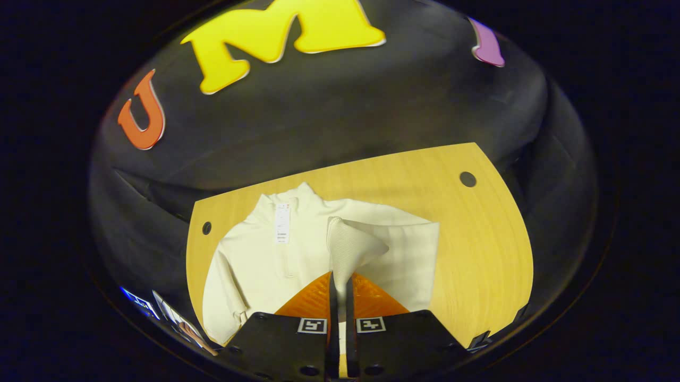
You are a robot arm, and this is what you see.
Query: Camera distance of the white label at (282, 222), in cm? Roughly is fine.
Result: About 42 cm from the camera.
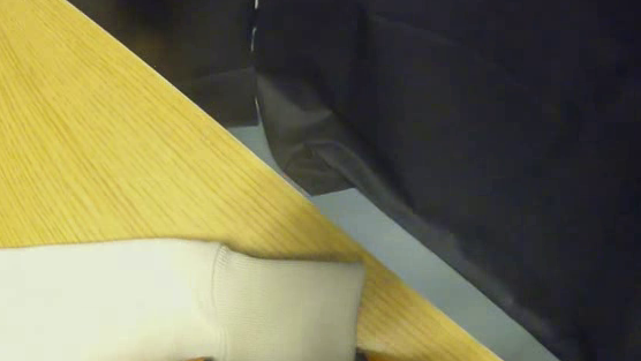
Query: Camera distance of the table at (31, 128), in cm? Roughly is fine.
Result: About 18 cm from the camera.
